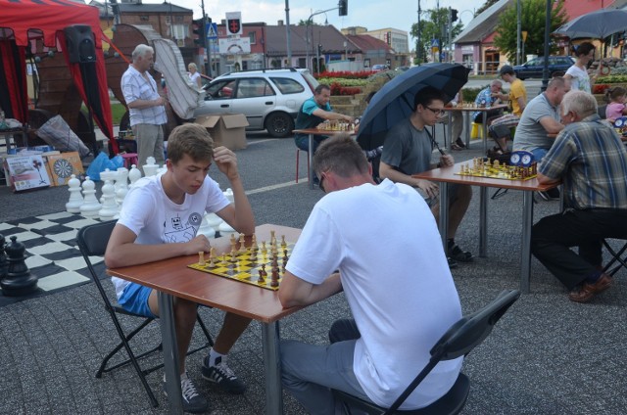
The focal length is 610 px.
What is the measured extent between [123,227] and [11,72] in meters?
10.2

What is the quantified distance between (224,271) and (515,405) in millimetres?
1568

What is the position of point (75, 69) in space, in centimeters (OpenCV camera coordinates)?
(-366, -212, 939)

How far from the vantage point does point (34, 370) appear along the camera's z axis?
136 inches

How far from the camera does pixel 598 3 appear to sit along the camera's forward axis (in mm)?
44594

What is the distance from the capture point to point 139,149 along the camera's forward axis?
27.1 feet

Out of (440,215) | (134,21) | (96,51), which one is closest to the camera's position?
(440,215)

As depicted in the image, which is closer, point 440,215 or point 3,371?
point 3,371

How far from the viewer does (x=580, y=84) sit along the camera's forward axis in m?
8.64

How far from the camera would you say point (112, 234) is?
2.73 m

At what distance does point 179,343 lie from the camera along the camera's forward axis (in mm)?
2811

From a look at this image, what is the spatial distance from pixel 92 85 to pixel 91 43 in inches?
26.9

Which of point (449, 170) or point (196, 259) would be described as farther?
point (449, 170)

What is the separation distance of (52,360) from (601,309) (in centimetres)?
350

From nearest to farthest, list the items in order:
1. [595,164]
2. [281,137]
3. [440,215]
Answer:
[595,164], [440,215], [281,137]

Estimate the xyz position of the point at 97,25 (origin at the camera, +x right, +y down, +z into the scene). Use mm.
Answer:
(-3293, -2771, 9289)

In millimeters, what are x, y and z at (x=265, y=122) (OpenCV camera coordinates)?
(-1155, -2019, 14516)

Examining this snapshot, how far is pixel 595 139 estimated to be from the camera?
4.05m

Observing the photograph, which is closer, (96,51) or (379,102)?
(379,102)

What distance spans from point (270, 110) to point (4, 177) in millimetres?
6370

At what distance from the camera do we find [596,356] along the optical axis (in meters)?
3.42

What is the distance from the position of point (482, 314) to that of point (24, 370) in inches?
107

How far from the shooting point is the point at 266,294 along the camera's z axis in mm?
2338
